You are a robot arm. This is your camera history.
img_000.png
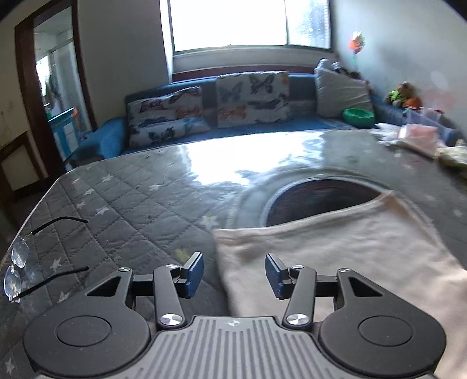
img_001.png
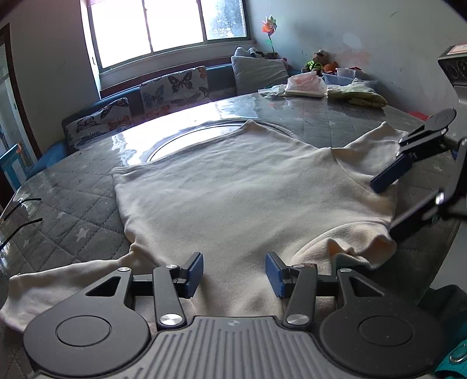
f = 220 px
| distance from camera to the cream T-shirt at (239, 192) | 246 millimetres. |
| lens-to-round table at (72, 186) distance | 342 millimetres. |
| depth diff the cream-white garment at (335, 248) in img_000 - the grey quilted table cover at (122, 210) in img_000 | -86 millimetres. |
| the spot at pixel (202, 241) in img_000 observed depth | 252 millimetres. |
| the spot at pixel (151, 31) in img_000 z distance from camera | 1278 millimetres. |
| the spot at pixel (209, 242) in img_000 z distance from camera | 250 millimetres. |
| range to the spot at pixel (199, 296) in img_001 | 150 millimetres. |
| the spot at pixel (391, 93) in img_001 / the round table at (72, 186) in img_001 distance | 2017 millimetres. |
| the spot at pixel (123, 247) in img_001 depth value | 206 millimetres. |
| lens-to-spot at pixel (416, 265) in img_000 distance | 184 millimetres. |
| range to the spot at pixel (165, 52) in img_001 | 1991 millimetres. |
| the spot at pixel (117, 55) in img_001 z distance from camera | 1844 millimetres. |
